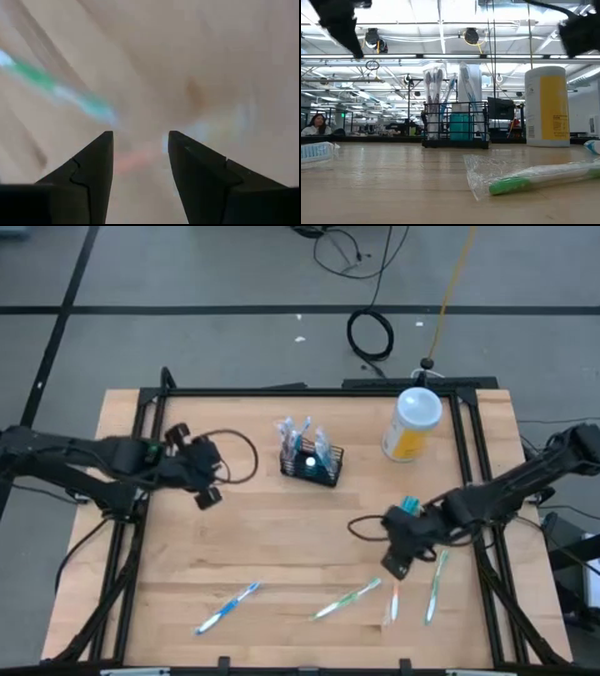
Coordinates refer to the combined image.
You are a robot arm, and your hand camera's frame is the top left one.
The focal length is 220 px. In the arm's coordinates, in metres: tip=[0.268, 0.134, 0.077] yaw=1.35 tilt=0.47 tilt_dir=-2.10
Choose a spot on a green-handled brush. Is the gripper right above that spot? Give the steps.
Green-handled brush: at (46, 83)
Spot straight below the gripper: (174, 105)
Gap right in the picture ≈ -0.126 m
Gap up in the picture ≈ 0.011 m
Picture right, in the arm's axes = (cos(yaw), sin(yaw)) = (cos(1.35), sin(1.35)) = (0.219, 0.976)
Picture up, in the arm's axes = (-sin(yaw), cos(yaw)) = (-0.976, 0.219)
Move = gap right * picture right + gap up * picture up = -0.126 * (0.219, 0.976) + 0.011 * (-0.976, 0.219) = (-0.038, -0.121) m
New position = tip + move = (0.268, 0.134) + (-0.038, -0.121) = (0.230, 0.013) m
Length of the move = sqrt((-0.038)^2 + (-0.121)^2) = 0.127 m
Lined up (within 0.02 m)? 0.127 >= 0.02, so no
